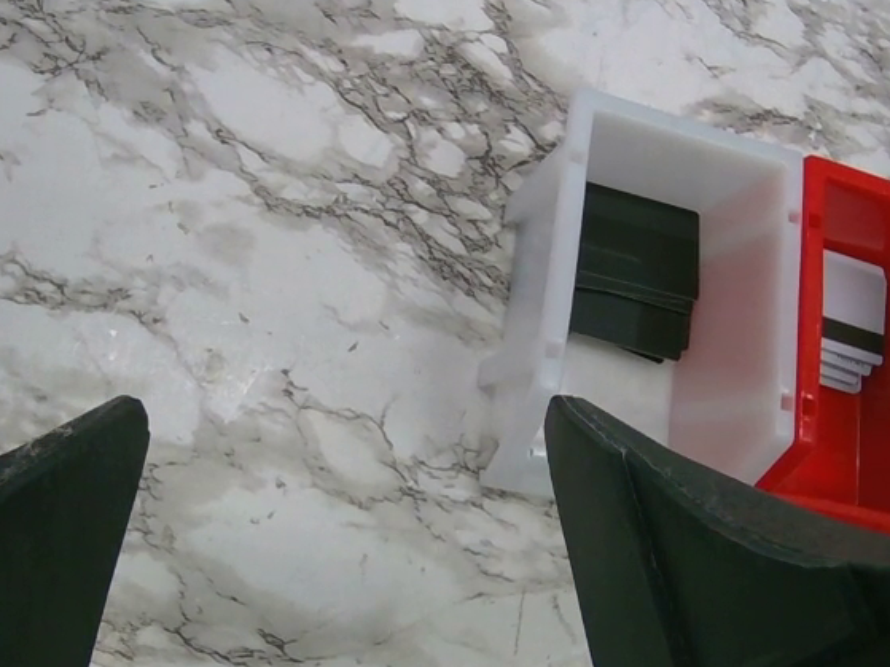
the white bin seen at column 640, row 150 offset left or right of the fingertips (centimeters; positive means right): 13.4
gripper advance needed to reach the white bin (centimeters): 19.7
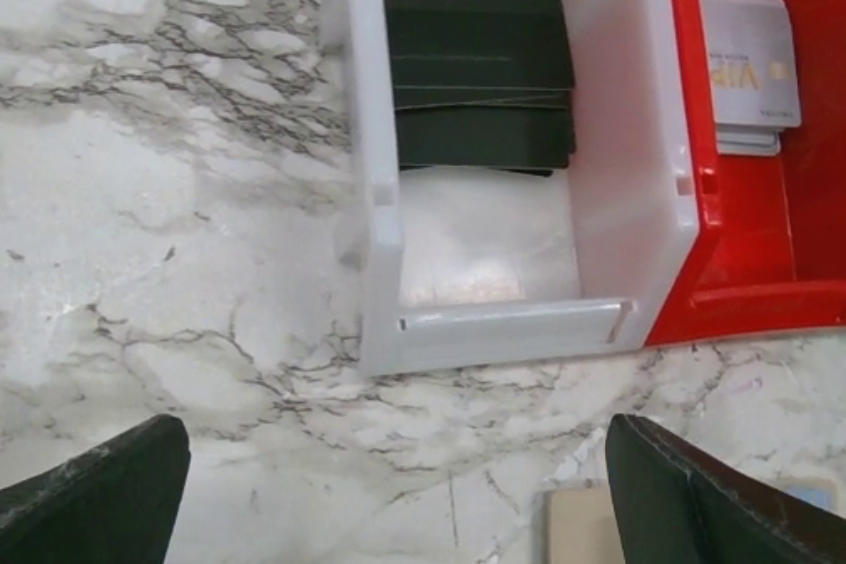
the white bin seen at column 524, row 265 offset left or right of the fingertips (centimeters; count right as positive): 4.8
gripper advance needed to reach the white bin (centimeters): 15.2
